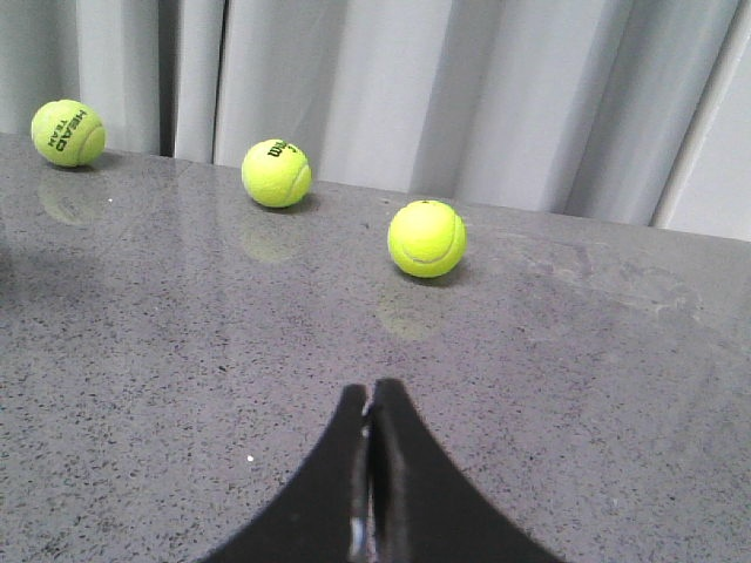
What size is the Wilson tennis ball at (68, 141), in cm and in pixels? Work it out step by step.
True size ≈ 6.5 cm
Opposite edges: (68, 100), (68, 167)
Size in the image = 167 − 100 = 67 px
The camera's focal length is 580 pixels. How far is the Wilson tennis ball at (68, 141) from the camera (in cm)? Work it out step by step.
Depth = focal length × true size / size in the image = 580 × 6.5 / 67 = 56.3 cm
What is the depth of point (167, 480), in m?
0.28
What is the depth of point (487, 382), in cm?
38.5
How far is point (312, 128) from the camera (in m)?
0.67
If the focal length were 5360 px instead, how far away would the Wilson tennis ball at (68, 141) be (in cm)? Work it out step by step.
Depth = focal length × true size / size in the image = 5360 × 6.5 / 67 = 520.0 cm
